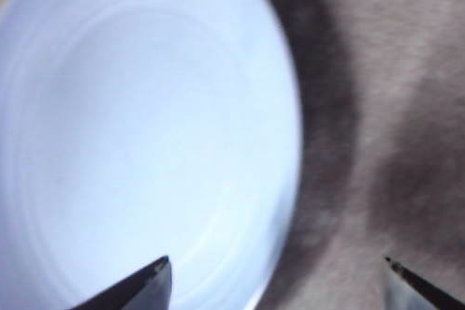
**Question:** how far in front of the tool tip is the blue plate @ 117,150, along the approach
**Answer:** 9.5 centimeters.

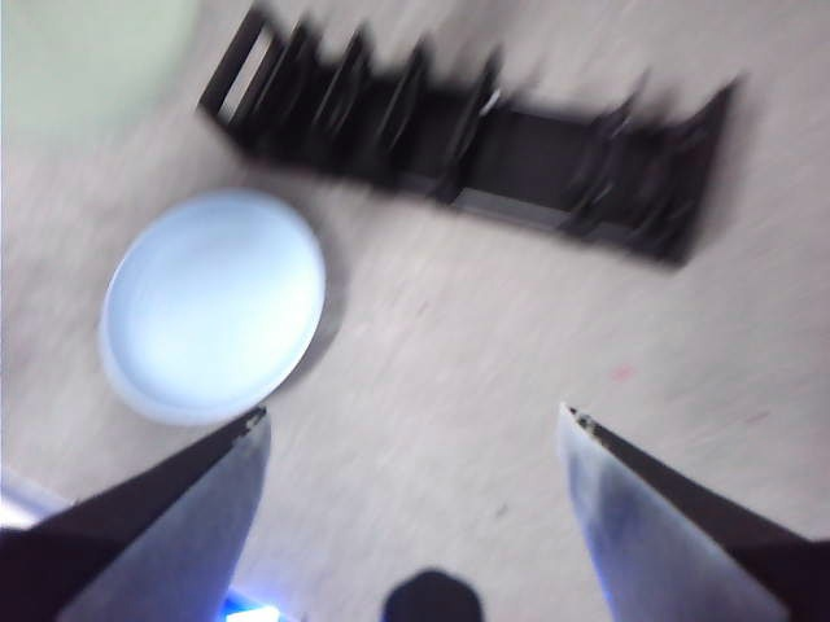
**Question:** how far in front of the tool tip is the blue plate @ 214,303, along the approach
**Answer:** 37.4 centimeters.

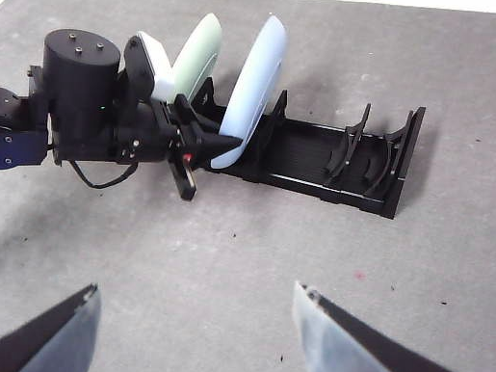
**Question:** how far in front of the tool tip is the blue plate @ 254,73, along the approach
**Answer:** 38.0 centimeters.

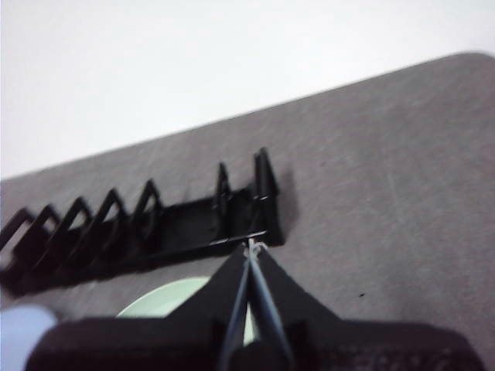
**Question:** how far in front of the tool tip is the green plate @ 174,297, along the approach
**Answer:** 21.7 centimeters.

